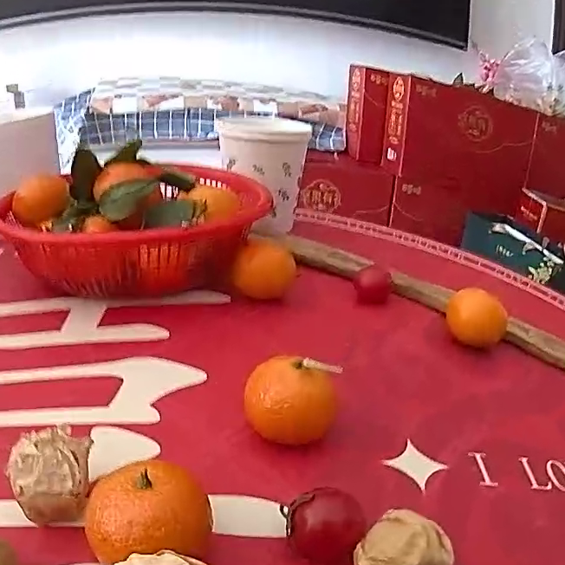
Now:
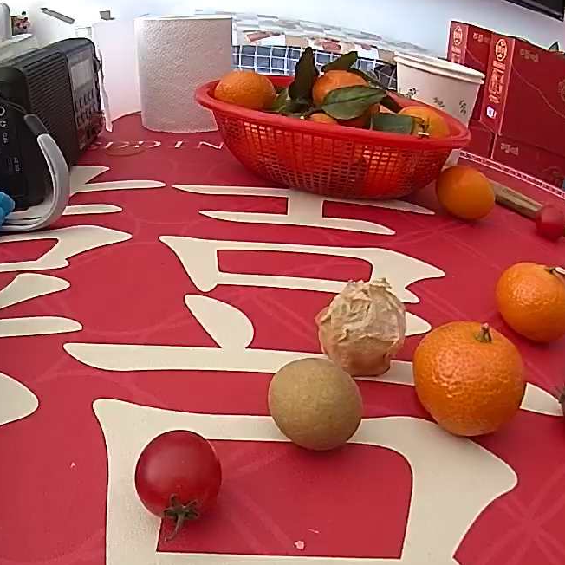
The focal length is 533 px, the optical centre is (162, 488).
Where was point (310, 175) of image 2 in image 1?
[88, 284]
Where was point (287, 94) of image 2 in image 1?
[73, 196]
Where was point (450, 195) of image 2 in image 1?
[243, 277]
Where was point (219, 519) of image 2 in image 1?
out of view
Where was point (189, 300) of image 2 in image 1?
out of view
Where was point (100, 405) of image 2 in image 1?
out of view
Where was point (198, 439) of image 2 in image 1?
out of view
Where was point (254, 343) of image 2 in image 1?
out of view
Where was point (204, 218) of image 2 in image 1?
out of view
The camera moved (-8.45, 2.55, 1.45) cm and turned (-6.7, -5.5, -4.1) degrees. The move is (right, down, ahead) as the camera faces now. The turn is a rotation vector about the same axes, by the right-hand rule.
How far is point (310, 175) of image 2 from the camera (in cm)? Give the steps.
Match in image 1: (88, 284)
Lens distortion: too large to triangulate
Depth by eye ≈ 24.0 cm
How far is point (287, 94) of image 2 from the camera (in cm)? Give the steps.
Match in image 1: (73, 196)
Lens distortion: too large to triangulate
Depth by eye ≈ 23.9 cm
